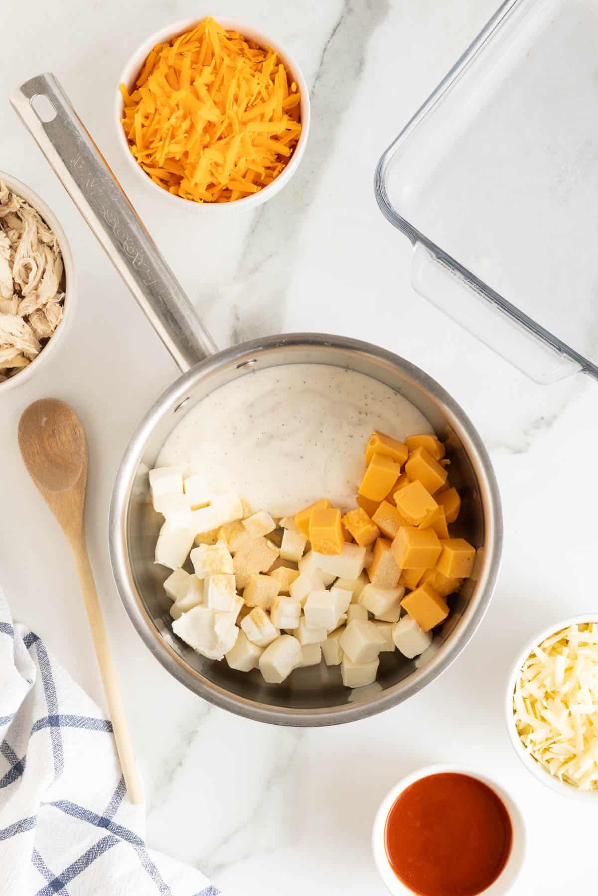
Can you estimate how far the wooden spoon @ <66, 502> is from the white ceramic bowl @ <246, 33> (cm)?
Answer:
About 28.7 cm apart.
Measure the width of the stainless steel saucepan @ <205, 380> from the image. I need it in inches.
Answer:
About 7.1 in, judging by the image.
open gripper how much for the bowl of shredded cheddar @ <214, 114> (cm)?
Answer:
10.8 cm, roughly.
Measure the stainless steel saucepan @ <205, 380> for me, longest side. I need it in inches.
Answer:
That's around 15.1 in.
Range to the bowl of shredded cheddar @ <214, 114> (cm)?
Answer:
61.0 cm from the camera.
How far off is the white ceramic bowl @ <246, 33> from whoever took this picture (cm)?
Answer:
It's about 64.1 cm away.
